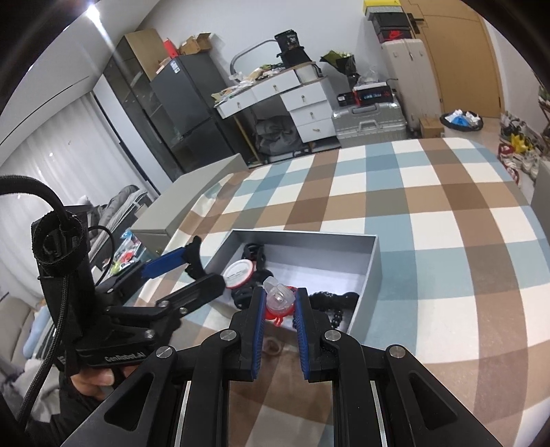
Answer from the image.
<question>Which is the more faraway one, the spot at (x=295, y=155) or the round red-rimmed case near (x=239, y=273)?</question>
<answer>the spot at (x=295, y=155)</answer>
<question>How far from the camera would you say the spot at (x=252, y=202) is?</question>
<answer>44.7 centimetres</answer>
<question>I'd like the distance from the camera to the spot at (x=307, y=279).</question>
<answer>24.2 centimetres</answer>
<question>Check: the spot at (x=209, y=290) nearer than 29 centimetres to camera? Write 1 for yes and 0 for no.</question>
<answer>1</answer>
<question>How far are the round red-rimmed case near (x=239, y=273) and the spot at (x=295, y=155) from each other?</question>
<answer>171.3 centimetres</answer>
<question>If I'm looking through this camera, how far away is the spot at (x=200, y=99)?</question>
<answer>151.7 centimetres</answer>
